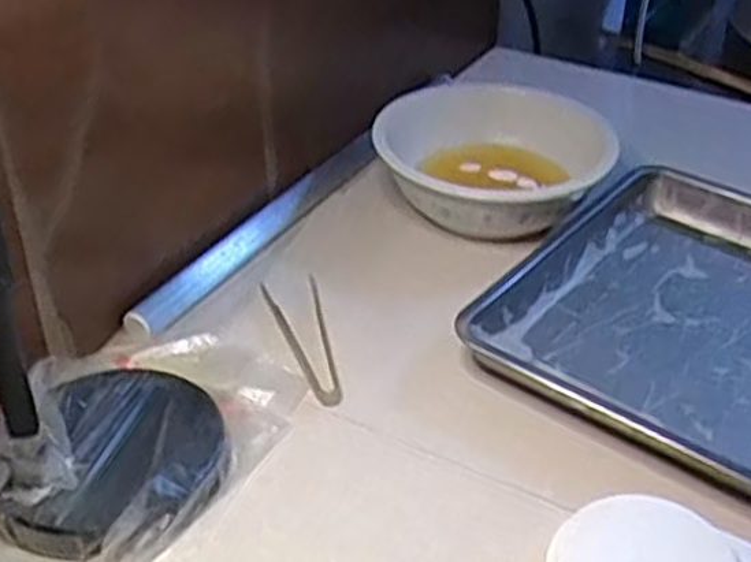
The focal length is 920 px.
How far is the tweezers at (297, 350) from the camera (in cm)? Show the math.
Edges: (308, 275), (339, 404)
True size parallel to the image plane ≈ 12.1 cm
Size in pixels = √((339 − 308)² + (404 − 275)²) = 133 px
Depth = focal length × true size / size in pixels = 920 × 12.1 / 133 = 83.7 cm
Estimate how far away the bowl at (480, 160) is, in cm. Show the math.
Edges: (374, 148), (619, 148)
True size parallel to the image plane ≈ 27.1 cm
Size in pixels = 619 − 374 = 245 px
Depth = focal length × true size / size in pixels = 920 × 27.1 / 245 = 101.8 cm
